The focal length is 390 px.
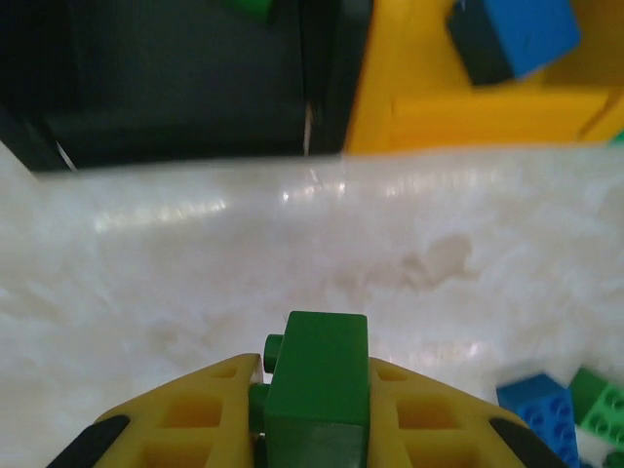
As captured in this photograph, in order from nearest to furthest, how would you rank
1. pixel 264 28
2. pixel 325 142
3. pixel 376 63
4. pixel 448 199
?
pixel 376 63 → pixel 325 142 → pixel 264 28 → pixel 448 199

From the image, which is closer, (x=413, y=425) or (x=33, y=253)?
(x=413, y=425)

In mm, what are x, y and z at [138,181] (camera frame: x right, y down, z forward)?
(-78, -26, 179)

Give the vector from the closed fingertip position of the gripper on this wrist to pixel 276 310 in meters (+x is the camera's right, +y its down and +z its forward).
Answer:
(-0.016, 0.004, 0.105)

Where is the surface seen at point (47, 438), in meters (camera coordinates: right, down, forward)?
(-0.133, 0.103, 0.195)

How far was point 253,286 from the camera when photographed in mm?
195

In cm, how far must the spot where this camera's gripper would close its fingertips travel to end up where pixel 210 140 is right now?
9.4

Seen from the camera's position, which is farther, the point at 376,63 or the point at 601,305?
the point at 601,305

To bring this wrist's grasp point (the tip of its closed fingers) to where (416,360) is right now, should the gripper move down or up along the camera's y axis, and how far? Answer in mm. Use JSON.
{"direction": "down", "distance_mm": 35}

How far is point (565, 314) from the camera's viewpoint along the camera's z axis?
22.1 cm

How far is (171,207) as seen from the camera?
18.3 cm

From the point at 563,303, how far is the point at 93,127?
25.1cm

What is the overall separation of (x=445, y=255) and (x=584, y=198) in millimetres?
85

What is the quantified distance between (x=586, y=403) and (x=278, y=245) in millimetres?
197

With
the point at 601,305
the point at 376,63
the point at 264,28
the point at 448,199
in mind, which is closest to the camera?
the point at 376,63

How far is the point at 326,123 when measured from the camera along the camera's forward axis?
0.453 feet

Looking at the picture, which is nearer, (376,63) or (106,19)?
(376,63)

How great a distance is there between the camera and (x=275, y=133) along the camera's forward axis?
0.474 feet

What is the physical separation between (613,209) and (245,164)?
205mm

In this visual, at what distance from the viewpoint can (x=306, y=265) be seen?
0.643ft

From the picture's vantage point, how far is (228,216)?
0.187 m

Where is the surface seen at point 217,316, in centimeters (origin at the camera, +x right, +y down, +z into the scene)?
(-4.5, 4.0, 19.5)

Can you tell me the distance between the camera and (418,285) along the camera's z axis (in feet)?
0.676

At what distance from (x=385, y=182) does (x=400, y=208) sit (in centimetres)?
1.5

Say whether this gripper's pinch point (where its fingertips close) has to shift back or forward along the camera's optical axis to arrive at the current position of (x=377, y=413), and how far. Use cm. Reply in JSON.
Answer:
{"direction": "back", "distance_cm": 2.9}

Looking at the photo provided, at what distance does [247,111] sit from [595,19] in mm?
152

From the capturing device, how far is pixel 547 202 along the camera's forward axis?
207mm
